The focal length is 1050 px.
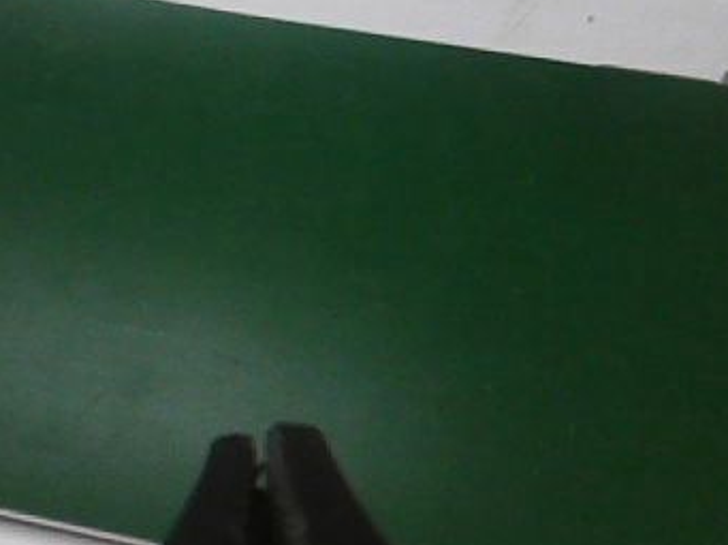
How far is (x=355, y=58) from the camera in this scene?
28.8 centimetres

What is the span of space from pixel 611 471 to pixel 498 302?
0.048m

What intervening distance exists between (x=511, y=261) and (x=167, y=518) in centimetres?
10.7

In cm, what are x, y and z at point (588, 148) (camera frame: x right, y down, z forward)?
(5.8, -3.3, 28.2)

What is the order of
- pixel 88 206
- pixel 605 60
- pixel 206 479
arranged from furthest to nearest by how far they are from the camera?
pixel 605 60 > pixel 88 206 > pixel 206 479

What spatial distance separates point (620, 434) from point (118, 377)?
123 millimetres

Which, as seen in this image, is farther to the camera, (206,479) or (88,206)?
(88,206)

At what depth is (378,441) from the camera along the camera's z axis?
10.23 inches

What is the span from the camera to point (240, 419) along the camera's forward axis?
261 mm

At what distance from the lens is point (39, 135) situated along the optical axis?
0.281m

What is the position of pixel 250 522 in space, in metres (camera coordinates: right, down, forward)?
(-0.010, 0.022, 0.093)

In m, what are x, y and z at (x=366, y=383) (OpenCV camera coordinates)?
(0.000, 0.028, 0.264)

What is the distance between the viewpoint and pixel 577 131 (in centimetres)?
28.4

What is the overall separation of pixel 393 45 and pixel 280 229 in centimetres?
6.1

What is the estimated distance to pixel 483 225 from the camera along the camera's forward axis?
27.6 cm

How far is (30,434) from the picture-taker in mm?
258

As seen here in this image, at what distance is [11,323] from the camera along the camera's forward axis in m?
0.266

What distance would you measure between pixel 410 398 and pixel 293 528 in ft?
0.568

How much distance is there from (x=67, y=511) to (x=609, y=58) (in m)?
0.234

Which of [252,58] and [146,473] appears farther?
[252,58]

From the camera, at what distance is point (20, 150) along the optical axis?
279mm

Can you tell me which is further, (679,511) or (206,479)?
(679,511)

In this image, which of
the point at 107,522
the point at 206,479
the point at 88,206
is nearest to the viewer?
the point at 206,479
